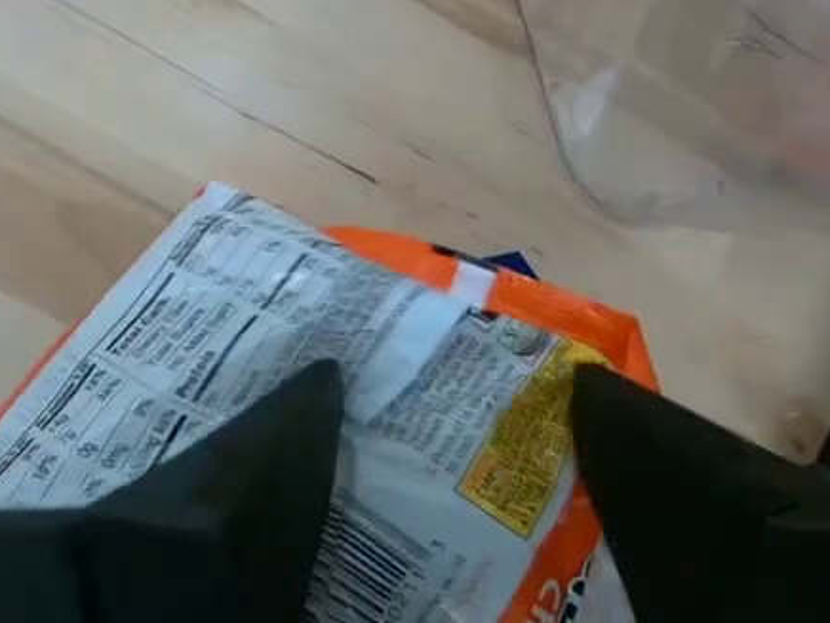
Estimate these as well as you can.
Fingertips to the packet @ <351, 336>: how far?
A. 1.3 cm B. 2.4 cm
B. 2.4 cm
